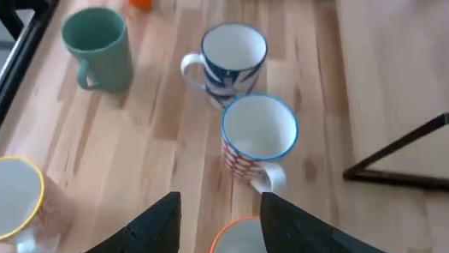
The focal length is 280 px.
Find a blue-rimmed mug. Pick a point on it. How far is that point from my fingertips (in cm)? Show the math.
Where the fingertips would meet: pixel (225, 205), depth ≈ 11.0 cm
Blue-rimmed mug: pixel (230, 58), depth ≈ 35.2 cm
Ahead = object depth − fingertip depth = 35.2 − 11.0 = 24.2 cm
Right of the fingertips ≈ 2.9 cm
Down from the fingertips ≈ -14.4 cm
Distance = √(ahead² + right² + down²) = √(24.2² + 2.9² + (-14.4)²) = 28.3 cm
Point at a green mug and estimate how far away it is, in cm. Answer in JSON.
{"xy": [93, 31], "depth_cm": 41.8}
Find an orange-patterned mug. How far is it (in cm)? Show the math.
Position in the image: (10, 206)
Edge pixels: (0, 241), (31, 162)
Apparent span = √((31 − 0)² + (241 − 162)²) = 85 px
Actual span ≈ 7.8 cm
Distance = focal length × actual span / apparent span = 280 × 7.8 / 85 = 25.7 cm
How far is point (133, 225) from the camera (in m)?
0.075
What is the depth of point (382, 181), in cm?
38.8
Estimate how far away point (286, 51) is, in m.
0.491
